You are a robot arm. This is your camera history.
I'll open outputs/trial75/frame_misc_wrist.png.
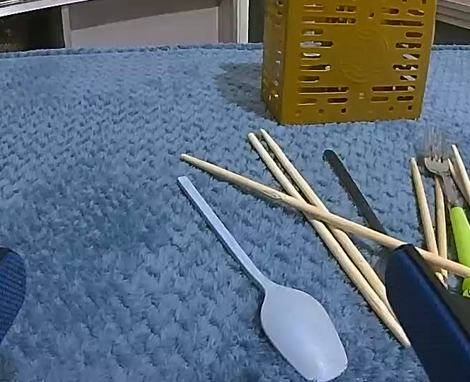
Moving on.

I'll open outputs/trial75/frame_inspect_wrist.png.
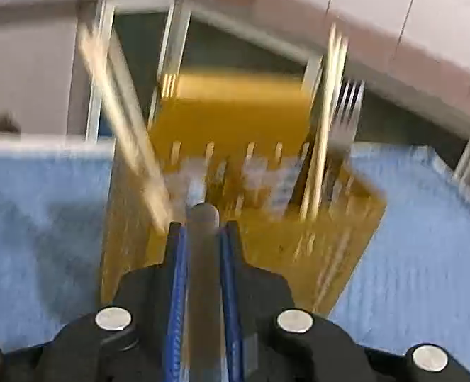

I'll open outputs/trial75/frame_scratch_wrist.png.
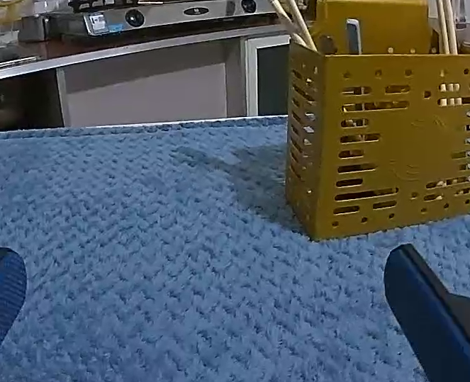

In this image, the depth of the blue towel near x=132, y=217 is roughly 33.8 cm.
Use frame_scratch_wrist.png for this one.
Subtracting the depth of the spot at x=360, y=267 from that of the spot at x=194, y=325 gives -4.1 cm.
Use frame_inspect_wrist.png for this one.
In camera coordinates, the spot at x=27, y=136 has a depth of 124.0 cm.
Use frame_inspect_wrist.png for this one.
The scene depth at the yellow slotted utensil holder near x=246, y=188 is 30.3 cm.
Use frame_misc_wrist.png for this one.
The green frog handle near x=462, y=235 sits 25.1 cm from the camera.
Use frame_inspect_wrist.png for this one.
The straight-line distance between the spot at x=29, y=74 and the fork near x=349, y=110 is 109.8 cm.
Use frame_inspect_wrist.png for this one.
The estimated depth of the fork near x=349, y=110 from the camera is 29.2 cm.
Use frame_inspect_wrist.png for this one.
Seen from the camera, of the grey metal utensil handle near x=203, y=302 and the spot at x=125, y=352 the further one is the grey metal utensil handle near x=203, y=302.
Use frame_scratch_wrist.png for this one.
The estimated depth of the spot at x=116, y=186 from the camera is 38.3 cm.
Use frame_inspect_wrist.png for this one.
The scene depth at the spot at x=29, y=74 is 112.2 cm.
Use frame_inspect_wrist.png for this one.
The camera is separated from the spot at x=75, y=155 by 42.6 cm.
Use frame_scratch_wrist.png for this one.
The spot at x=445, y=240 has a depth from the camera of 29.7 cm.
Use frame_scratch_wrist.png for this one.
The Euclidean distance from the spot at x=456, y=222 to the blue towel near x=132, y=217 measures 25.7 cm.
